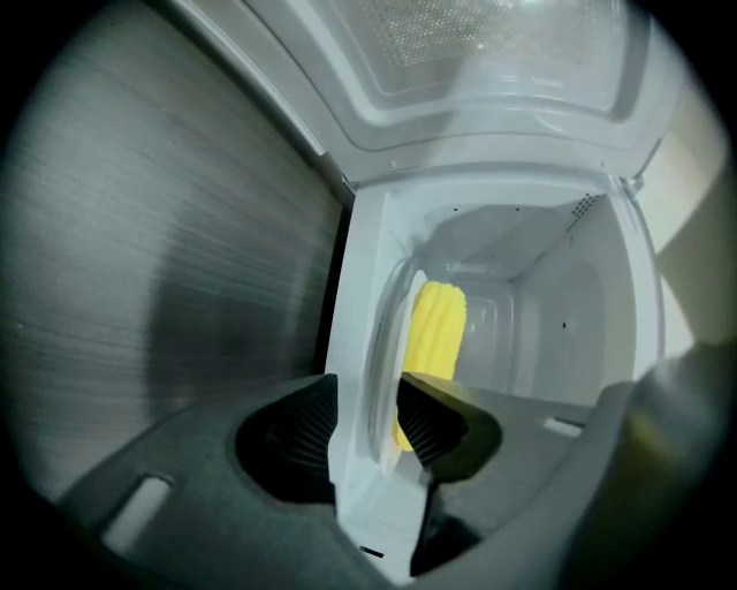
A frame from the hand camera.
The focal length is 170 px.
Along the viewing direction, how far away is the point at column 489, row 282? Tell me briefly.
Maybe 29.7 cm.
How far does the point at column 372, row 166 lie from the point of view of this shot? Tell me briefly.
Close to 11.1 cm.
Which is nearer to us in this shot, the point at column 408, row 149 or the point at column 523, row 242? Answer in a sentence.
The closer one is the point at column 408, row 149.
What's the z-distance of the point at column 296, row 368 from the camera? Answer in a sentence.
It's roughly 11.3 cm from the lens.
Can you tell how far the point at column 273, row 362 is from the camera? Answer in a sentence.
It's roughly 9.6 cm from the lens.
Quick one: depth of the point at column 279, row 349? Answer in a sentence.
The point at column 279, row 349 sits about 10.0 cm away.
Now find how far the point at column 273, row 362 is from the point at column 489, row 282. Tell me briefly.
Around 36.1 cm.
